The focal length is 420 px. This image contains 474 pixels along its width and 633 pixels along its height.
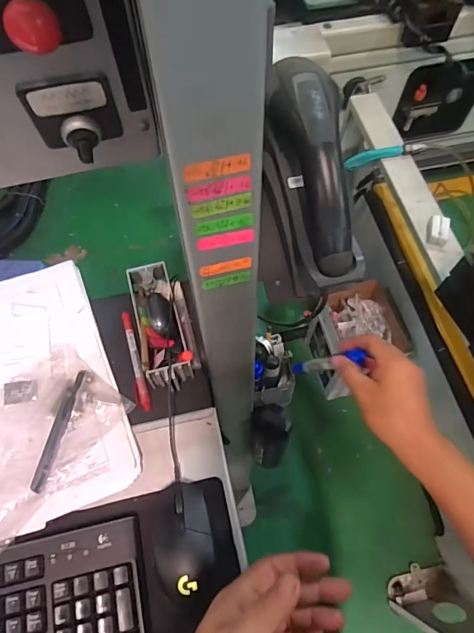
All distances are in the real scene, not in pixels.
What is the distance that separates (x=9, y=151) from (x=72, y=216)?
1755 mm

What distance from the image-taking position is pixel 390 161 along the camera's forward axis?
111.7cm

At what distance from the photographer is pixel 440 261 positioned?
0.958 metres

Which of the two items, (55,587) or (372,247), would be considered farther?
(372,247)

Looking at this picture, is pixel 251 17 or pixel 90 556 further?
pixel 90 556

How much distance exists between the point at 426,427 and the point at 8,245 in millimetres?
1972

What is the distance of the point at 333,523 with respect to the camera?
1431 millimetres

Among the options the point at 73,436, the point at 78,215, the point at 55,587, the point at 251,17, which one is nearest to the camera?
the point at 251,17

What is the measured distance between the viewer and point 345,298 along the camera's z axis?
1408 millimetres

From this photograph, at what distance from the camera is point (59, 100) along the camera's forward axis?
0.287 metres

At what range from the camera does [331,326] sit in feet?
4.522

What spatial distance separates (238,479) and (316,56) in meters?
1.281

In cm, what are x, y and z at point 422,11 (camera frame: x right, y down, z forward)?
(51.9, -85.0, 116.9)

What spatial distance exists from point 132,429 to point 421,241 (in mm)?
824

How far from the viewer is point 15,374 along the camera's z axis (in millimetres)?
491

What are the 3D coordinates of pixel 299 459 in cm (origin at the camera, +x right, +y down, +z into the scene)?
(22.7, 52.0, 152.5)

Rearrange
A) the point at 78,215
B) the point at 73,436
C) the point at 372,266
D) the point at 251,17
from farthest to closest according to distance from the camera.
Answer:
1. the point at 78,215
2. the point at 372,266
3. the point at 73,436
4. the point at 251,17

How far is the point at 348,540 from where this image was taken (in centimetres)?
139.8

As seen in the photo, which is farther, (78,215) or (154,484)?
(78,215)

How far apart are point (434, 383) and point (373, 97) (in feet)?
2.806

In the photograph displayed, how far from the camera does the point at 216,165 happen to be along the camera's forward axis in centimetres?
26.5

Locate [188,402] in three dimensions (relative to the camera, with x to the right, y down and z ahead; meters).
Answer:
(-0.059, 0.106, 0.512)

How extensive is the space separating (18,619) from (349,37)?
1482mm
